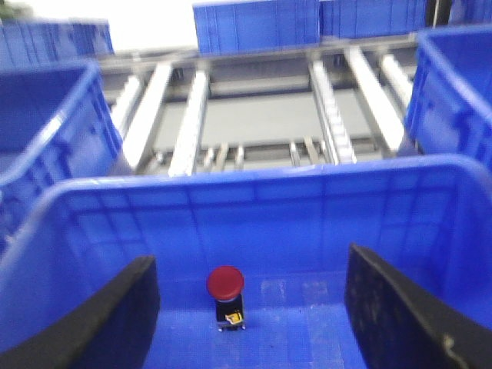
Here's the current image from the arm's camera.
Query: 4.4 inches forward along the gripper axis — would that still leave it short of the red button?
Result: Yes.
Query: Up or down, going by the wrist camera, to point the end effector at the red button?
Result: down
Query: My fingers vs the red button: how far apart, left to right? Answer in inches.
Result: 0.9 left
